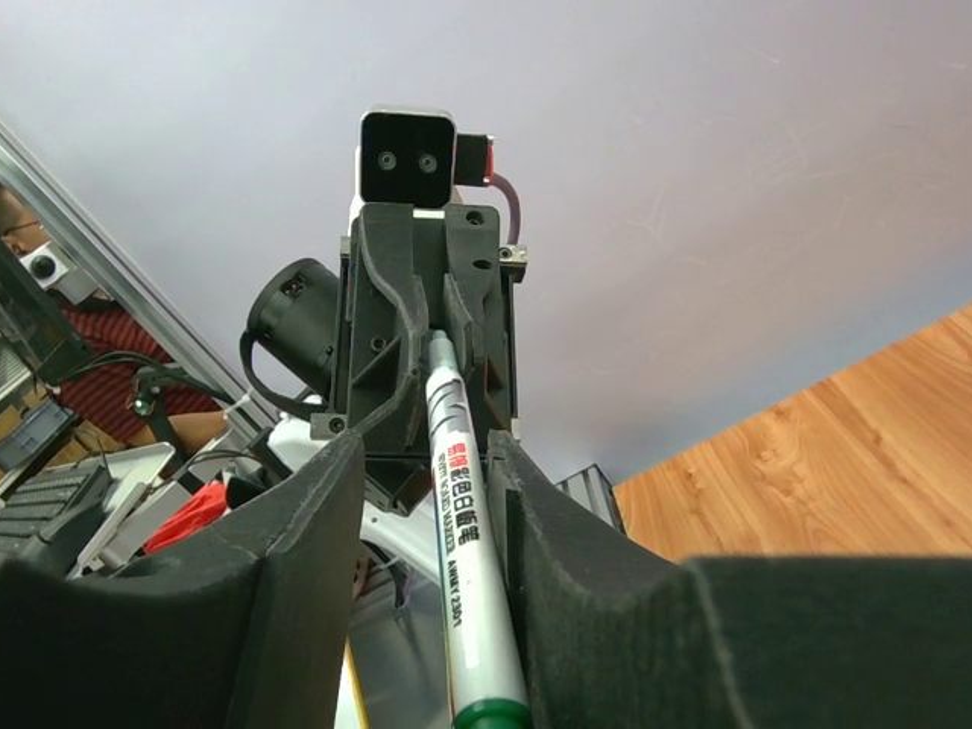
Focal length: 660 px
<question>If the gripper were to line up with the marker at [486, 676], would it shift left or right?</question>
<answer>right</answer>
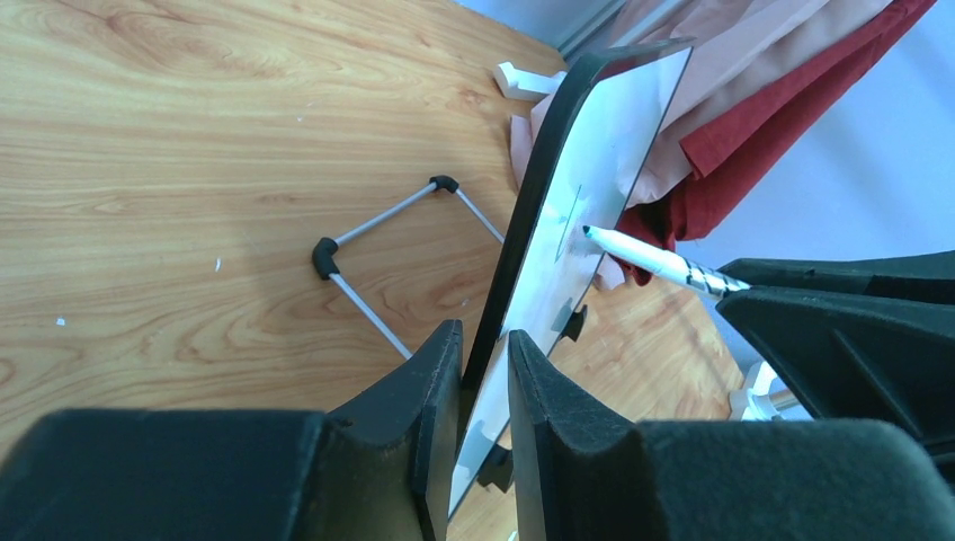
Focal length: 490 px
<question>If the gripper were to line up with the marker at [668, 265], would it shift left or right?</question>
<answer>right</answer>
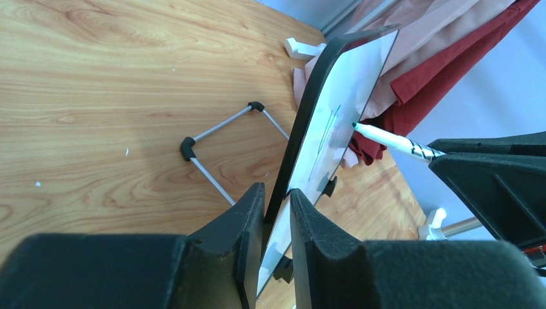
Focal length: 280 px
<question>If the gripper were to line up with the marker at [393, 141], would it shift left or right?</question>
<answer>right</answer>
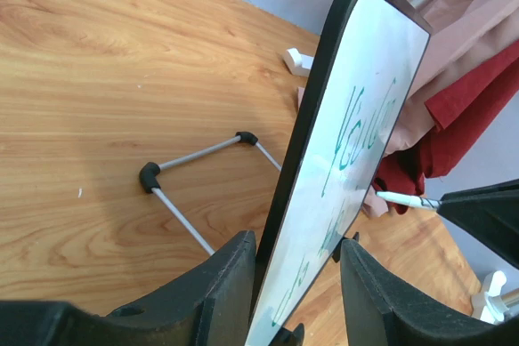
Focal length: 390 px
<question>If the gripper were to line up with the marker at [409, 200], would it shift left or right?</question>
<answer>right</answer>
